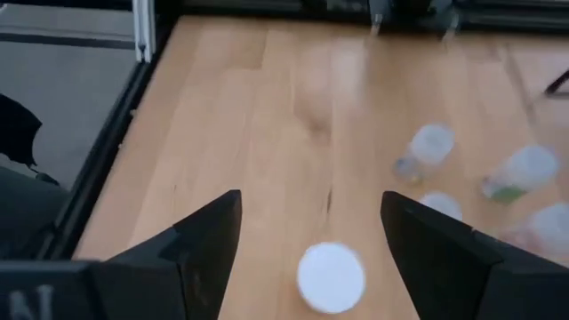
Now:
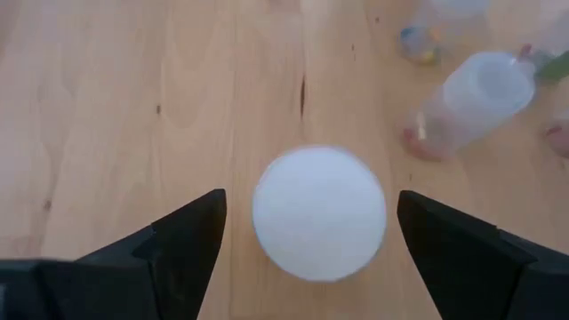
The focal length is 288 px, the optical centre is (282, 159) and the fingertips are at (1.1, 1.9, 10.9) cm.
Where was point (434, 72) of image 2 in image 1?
[419, 191]
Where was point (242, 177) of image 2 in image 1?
[288, 255]
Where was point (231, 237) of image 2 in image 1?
[281, 290]
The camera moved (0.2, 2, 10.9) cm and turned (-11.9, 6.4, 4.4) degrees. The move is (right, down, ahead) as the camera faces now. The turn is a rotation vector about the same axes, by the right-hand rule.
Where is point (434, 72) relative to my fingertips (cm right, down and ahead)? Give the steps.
Same point in image 1: (419, 191)
Lens distortion: small
With the camera's turn undone = (419, 191) rotated by (11.9, -6.4, -4.4) degrees = (381, 122)
Parallax in x = 381 - 434 = -53 px
Pixels from centre = 381 - 282 = 99 px
Depth = (focal length × move right - pixels from centre × move ahead) / parallax = (288 × 0.2 - 99 × 10.9) / (-53) = (57.6 - 1079.1) / (-53) = -1021.5 / (-53) = 19.3 cm
Right of the camera = (x - centre x) × depth / focal length = (434 - 282) × 19.3 / 288 = 10.2 cm
Down from the camera = (y - centre y) × depth / focal length = (72 - 159) × 19.3 / 288 = -5.8 cm
Offset = (right, down, depth) - fingertips = (10.2, -5.8, 19.3) - (1.1, 1.9, 10.9) = (9.1, -7.7, 8.4) cm
Is that point where the fingertips would close? no
